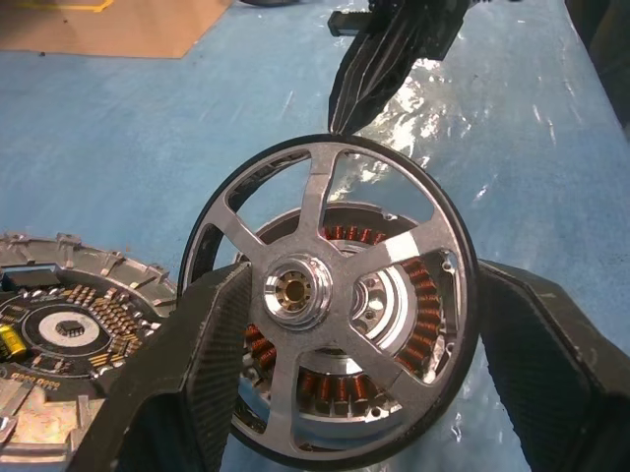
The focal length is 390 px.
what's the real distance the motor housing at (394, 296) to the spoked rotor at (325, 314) 5 cm
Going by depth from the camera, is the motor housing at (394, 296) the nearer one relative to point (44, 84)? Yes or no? yes
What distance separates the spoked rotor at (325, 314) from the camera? 10 cm
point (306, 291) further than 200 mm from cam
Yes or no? no
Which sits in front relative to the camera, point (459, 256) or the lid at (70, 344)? point (459, 256)
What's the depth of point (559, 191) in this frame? 22 cm
